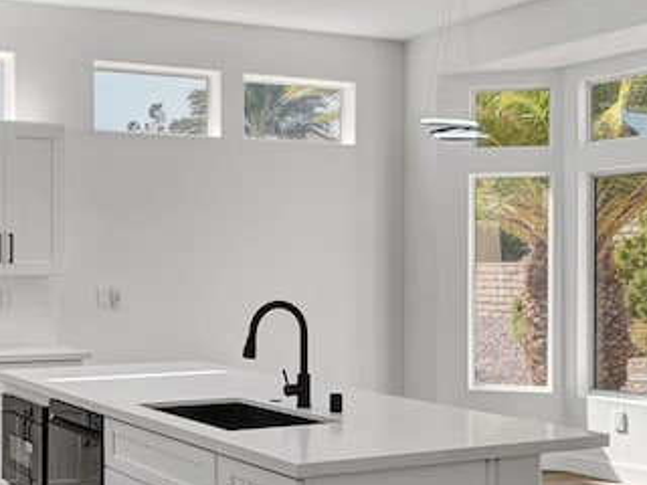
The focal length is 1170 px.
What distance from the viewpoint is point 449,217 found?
7995 millimetres

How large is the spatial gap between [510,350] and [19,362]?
339 cm

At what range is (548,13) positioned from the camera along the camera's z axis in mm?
7062

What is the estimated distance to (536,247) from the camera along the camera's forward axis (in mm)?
7977

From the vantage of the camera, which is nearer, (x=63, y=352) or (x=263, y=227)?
(x=63, y=352)

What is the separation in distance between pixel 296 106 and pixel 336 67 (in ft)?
1.25

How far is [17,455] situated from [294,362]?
320cm

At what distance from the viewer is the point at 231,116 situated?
7604mm

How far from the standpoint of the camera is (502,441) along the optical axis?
10.5ft

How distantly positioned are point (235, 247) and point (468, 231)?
5.25 feet

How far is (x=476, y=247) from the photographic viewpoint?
8.06 meters

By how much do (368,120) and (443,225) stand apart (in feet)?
2.96

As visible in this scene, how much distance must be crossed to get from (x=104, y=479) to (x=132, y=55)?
12.5 ft

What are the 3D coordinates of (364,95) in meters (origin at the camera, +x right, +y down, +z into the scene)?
(0.28, -1.01, 8.16)

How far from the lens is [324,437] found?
3.25 metres

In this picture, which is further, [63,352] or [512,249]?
[512,249]

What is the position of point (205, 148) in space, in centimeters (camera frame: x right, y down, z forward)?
(-76, -60, 748)

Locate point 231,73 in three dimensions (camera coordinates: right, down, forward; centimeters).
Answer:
(-60, -109, 758)

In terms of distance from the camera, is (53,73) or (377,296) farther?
(377,296)

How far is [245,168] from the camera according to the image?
7649 millimetres

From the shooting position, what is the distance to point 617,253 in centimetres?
757
